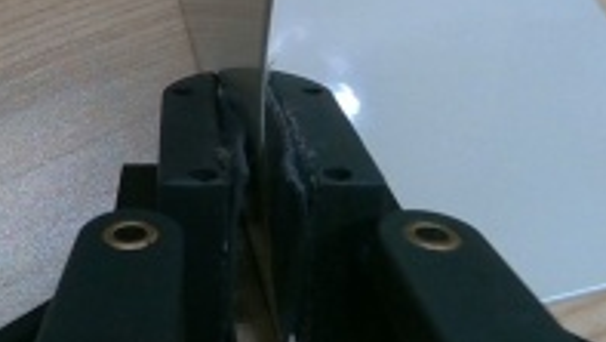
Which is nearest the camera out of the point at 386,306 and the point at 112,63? The point at 386,306.
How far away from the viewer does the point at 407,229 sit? 74 mm.
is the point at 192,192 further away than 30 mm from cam Yes.
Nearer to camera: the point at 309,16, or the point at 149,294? The point at 149,294.
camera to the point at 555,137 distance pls 132 mm.
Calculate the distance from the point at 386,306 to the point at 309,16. 76 mm.
